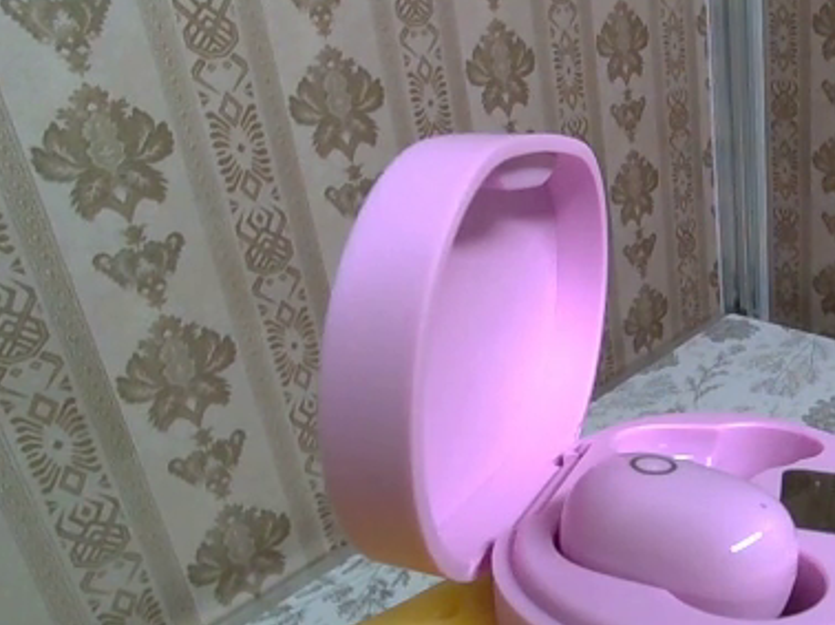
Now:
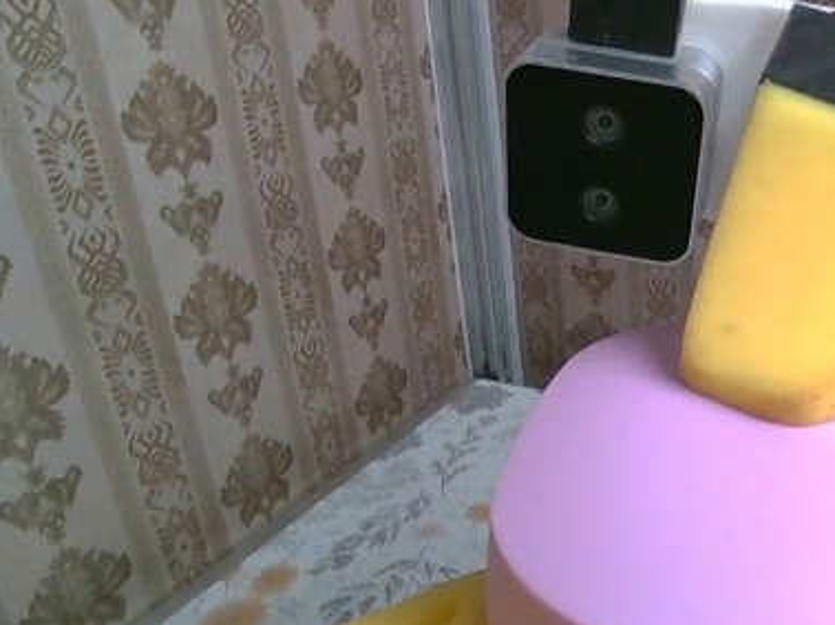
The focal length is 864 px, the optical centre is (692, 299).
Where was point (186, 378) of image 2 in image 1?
hidden
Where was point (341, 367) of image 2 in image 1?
[615, 290]
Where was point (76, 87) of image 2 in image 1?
[437, 39]
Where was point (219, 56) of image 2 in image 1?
[539, 14]
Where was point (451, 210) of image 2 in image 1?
[715, 158]
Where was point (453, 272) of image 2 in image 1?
[713, 214]
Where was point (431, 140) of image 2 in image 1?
[702, 92]
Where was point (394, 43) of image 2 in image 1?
[676, 2]
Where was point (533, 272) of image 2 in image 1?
[786, 218]
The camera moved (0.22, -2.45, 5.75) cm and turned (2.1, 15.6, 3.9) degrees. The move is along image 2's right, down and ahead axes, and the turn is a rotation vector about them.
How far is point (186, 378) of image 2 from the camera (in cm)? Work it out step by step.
Same point in image 1: hidden, so can't triangulate
Depth by eye ≈ 58.4 cm
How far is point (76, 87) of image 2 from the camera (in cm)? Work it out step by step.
Same point in image 1: (437, 39)
Lens distortion: too large to triangulate
Depth by eye ≈ 49.1 cm
